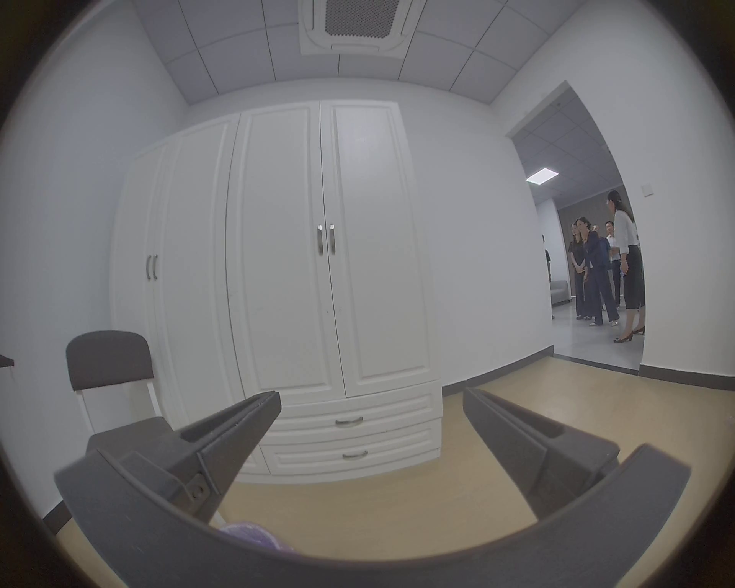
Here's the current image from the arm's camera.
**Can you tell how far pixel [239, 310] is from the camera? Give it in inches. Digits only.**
25.9

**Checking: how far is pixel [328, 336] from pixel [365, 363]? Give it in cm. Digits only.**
17.4

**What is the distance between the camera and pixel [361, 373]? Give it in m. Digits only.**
0.722

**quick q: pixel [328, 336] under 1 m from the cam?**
Yes.

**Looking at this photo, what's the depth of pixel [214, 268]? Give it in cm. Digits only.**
64.3

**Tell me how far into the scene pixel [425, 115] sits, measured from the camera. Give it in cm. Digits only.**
140.4

